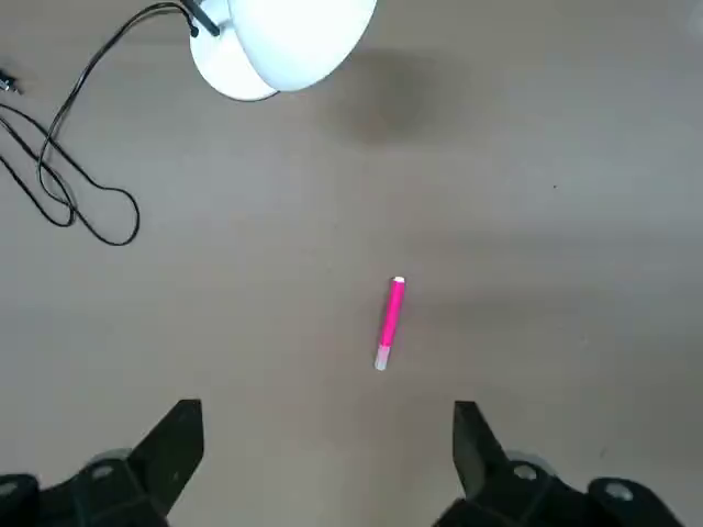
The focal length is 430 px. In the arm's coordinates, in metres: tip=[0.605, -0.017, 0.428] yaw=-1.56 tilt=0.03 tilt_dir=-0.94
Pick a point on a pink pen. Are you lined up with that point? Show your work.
Pink pen: at (389, 323)
Where the gripper would land: (344, 272)
Offset right in the picture ~ 0.060 m
Offset up in the picture ~ -0.068 m
Picture right, in the arm's axes = (cos(yaw), sin(yaw)) = (cos(-1.56), sin(-1.56)) = (0.011, -1.000)
Picture up, in the arm's axes = (-sin(yaw), cos(yaw)) = (1.000, 0.011)
Move = offset right * picture right + offset up * picture up = 0.060 * (0.011, -1.000) + (-0.068) * (1.000, 0.011) = (-0.067, -0.061) m
Target = tip + move = (0.605, -0.017) + (-0.067, -0.061) = (0.538, -0.078) m
Distance to move = sqrt((-0.067)**2 + (-0.061)**2) = 0.091 m
Lined up (within 0.02 m)? 0.091 >= 0.02, so no
